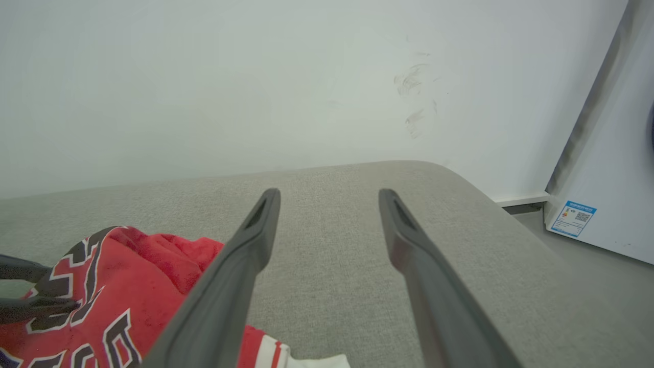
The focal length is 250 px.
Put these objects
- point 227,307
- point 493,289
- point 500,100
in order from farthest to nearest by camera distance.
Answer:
point 500,100
point 493,289
point 227,307

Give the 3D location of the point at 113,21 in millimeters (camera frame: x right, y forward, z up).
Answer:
(-396, 440, 299)

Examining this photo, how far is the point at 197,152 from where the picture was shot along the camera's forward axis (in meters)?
0.58

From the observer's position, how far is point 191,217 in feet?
1.03

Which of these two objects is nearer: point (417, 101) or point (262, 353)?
point (262, 353)

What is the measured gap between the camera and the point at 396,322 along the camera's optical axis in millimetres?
200

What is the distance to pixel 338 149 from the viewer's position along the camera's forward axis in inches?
24.85

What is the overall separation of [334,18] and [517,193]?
786mm

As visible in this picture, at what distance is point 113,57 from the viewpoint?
0.47 metres

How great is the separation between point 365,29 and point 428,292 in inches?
22.30

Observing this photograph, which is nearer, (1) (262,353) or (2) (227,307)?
(2) (227,307)

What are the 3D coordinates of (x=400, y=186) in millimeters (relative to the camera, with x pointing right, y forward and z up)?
(114, 379, -8)

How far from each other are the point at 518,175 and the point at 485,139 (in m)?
0.21

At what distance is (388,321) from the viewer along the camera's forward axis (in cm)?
20.1

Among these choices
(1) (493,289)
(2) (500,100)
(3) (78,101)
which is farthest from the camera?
(2) (500,100)

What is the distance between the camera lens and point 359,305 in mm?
212

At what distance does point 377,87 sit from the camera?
0.57 metres

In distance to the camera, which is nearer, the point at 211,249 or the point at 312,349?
the point at 312,349

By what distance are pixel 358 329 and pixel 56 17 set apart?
709 mm

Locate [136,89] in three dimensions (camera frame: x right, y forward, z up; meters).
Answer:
(-0.390, 0.500, 0.191)

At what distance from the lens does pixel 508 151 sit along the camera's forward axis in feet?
2.35

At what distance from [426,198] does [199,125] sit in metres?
0.49

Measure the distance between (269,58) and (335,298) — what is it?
1.574ft
